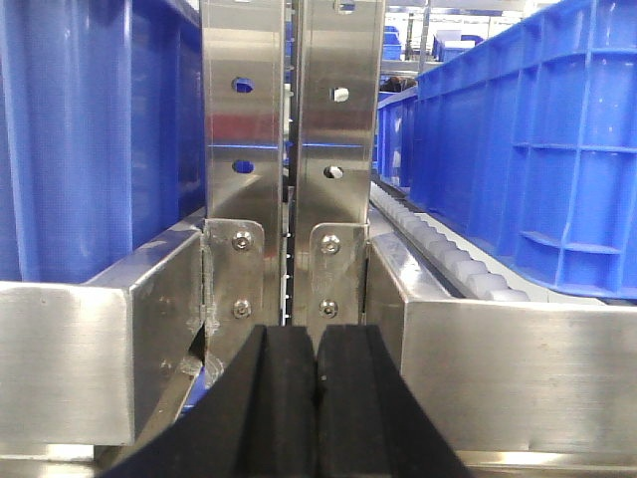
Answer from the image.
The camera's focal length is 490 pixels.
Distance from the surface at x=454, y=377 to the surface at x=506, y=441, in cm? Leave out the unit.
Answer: 3.3
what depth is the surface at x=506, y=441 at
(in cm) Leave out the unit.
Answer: 20.0
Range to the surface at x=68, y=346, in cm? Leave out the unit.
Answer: 19.1
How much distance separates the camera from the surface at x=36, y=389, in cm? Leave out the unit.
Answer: 19.3
